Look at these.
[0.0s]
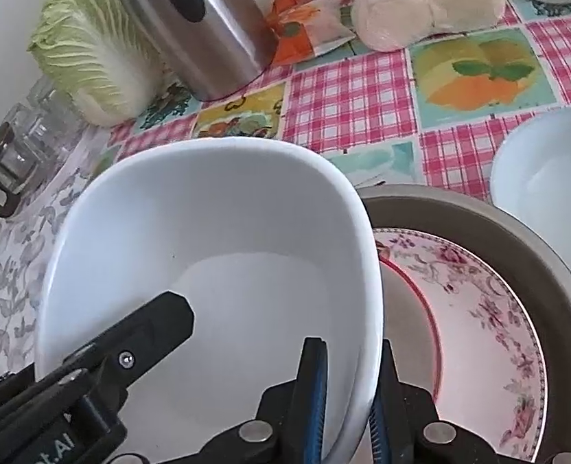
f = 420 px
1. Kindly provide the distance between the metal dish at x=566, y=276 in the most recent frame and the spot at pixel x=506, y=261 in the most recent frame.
1.2 in
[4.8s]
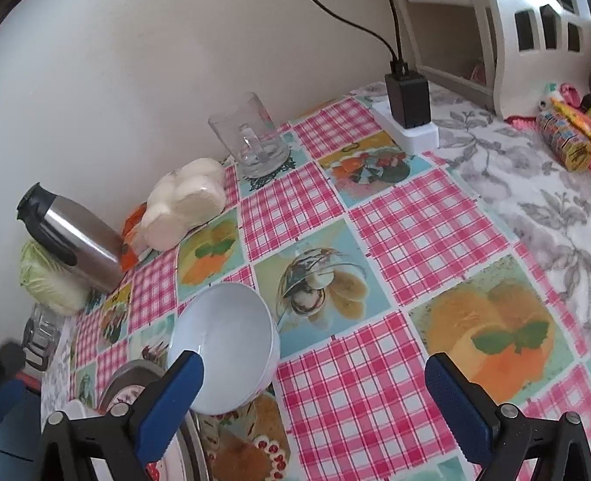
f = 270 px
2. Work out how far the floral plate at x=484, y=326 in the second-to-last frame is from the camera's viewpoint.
7.3 in
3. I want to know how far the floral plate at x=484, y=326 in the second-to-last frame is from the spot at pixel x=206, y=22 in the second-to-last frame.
15.2 in
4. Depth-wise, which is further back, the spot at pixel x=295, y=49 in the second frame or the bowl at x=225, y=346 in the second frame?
The spot at pixel x=295, y=49 in the second frame
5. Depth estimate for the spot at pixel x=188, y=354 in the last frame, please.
4.0 in
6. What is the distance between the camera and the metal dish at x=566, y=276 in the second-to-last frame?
6.1 in
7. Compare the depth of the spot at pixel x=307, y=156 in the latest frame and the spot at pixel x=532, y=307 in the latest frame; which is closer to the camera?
The spot at pixel x=532, y=307 in the latest frame
